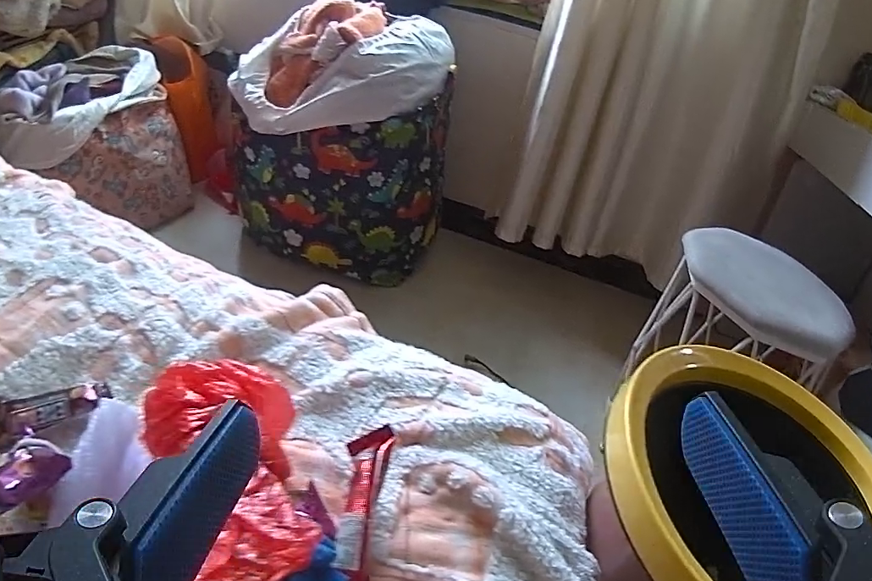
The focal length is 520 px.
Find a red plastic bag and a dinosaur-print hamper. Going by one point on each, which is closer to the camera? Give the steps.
Red plastic bag: at (190, 392), depth ≈ 19.5 cm
Dinosaur-print hamper: at (349, 197), depth ≈ 109.8 cm
Comparison: 19.5 < 109.8
Closer to the camera: red plastic bag
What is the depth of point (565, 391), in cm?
111.0
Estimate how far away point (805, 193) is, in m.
1.18
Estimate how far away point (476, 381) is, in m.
0.35
